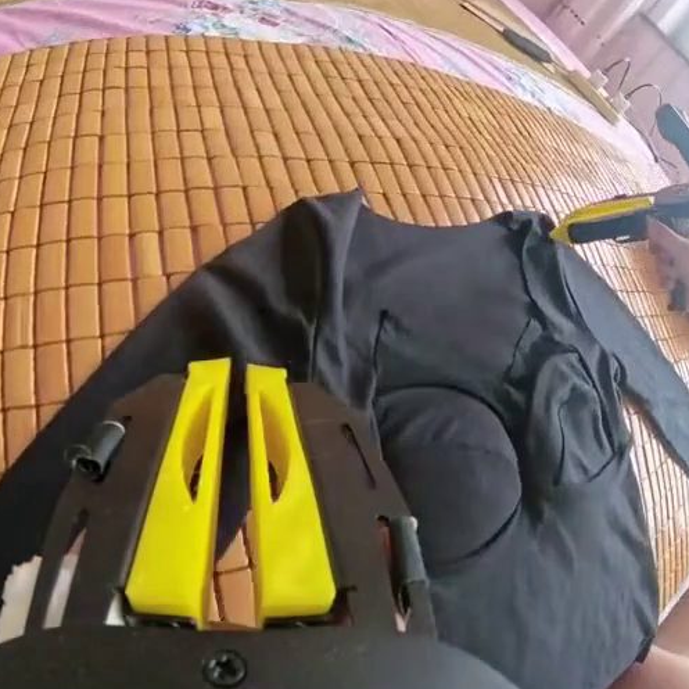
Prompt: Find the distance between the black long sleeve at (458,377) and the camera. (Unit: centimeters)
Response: 27.8

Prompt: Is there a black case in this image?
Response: Nope

